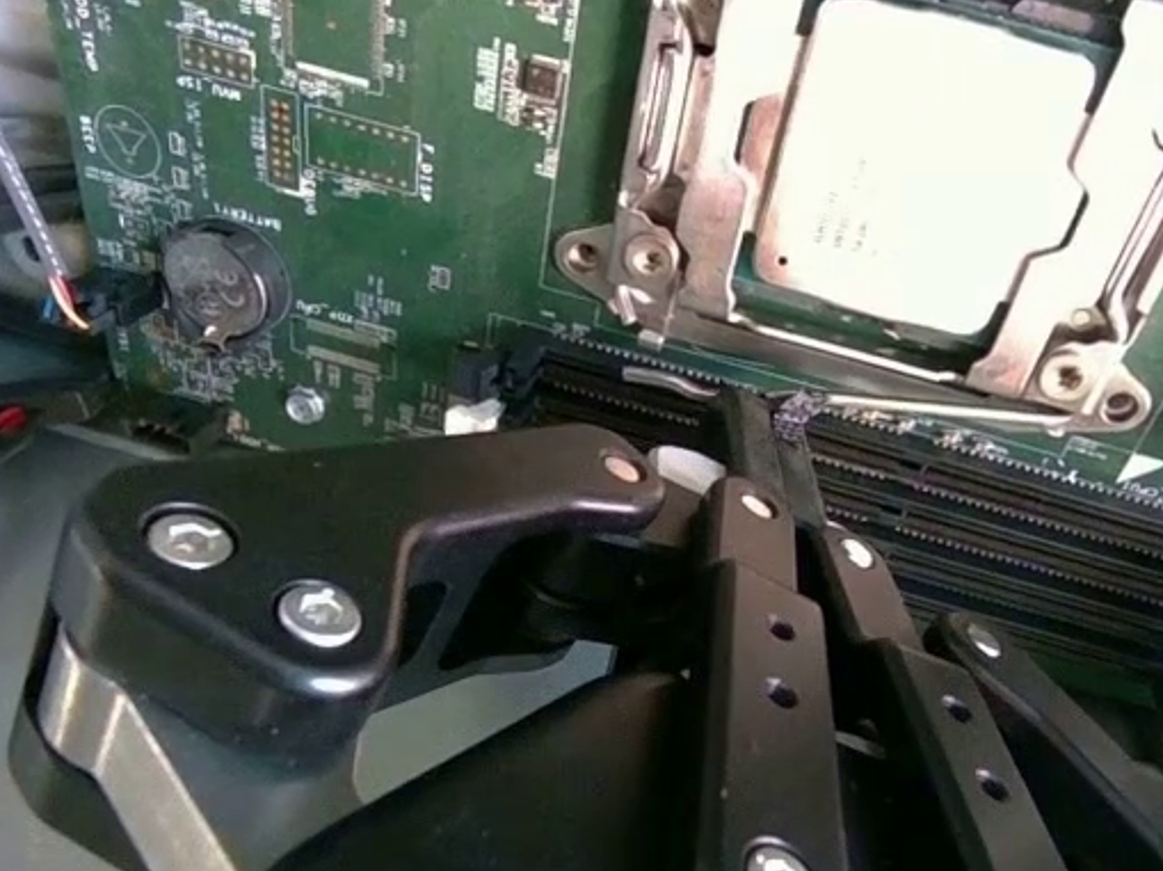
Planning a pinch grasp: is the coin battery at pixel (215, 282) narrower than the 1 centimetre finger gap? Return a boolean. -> False
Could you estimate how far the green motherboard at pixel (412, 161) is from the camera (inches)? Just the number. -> 5.9
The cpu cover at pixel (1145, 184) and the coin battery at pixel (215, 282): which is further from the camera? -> coin battery
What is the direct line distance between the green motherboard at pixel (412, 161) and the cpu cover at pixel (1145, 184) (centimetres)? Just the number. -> 11.4
